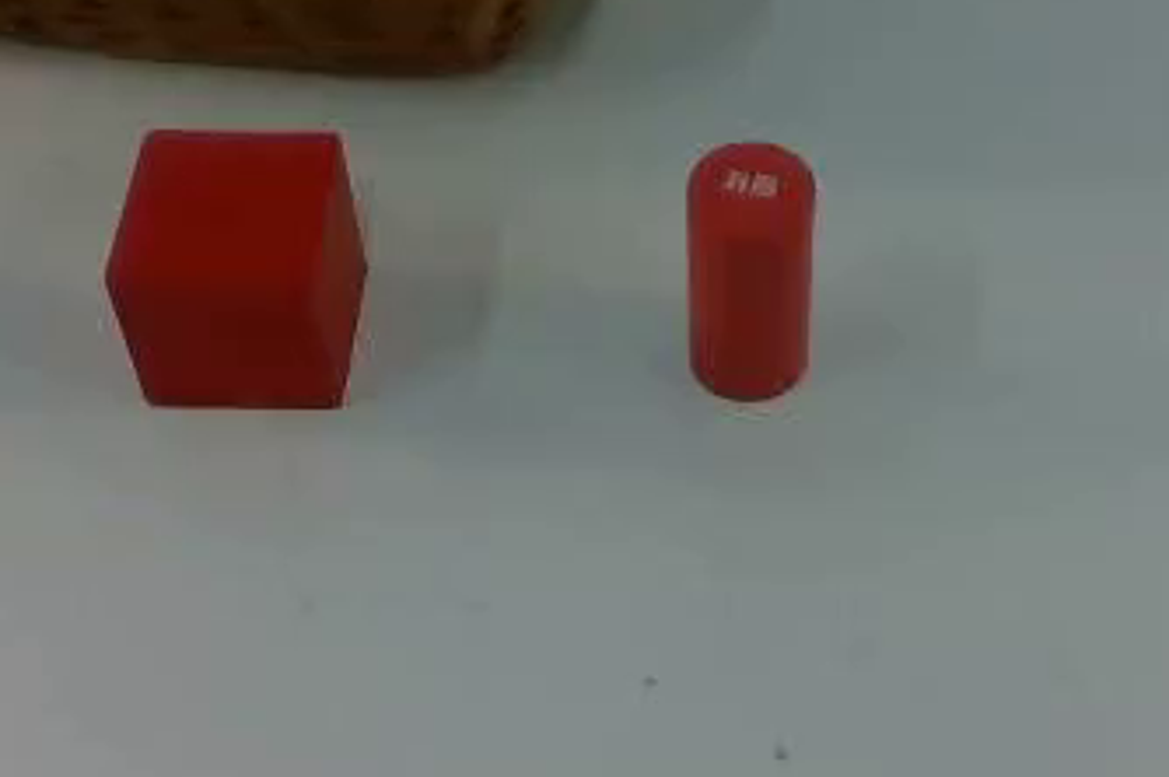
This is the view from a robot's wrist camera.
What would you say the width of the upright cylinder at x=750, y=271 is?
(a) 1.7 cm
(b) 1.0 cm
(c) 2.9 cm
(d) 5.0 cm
c

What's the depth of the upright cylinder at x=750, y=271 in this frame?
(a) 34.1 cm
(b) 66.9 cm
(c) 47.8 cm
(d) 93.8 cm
c

